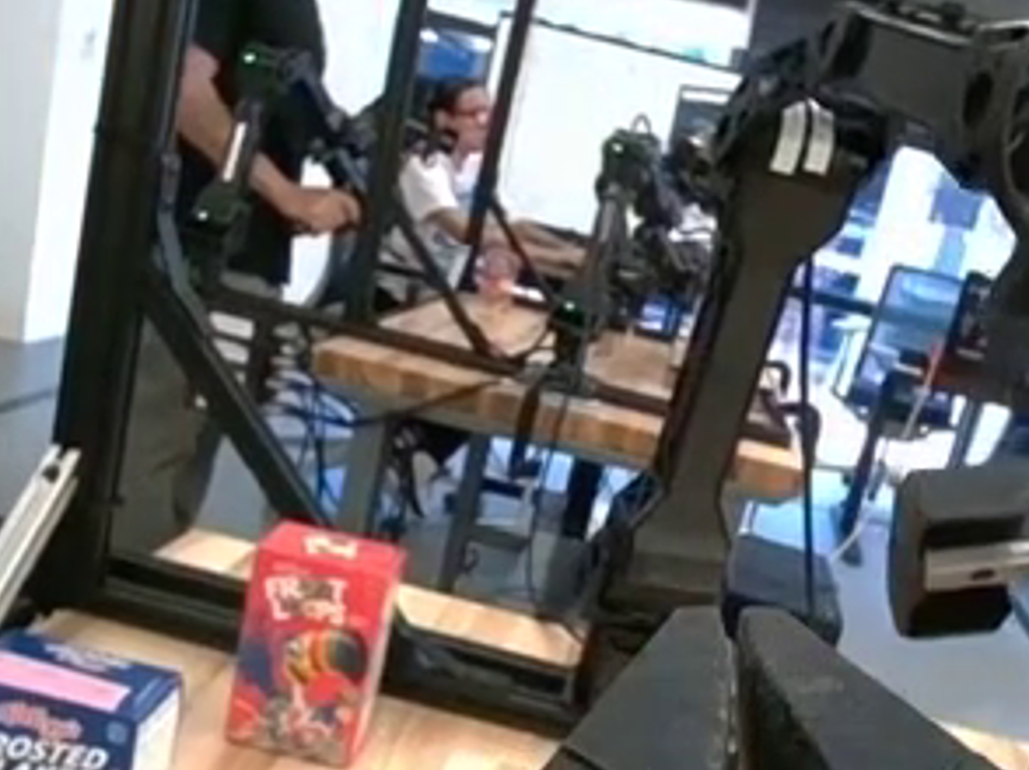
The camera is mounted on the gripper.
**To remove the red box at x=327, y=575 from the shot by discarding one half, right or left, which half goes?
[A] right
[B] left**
B

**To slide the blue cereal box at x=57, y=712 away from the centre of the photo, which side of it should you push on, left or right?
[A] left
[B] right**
B

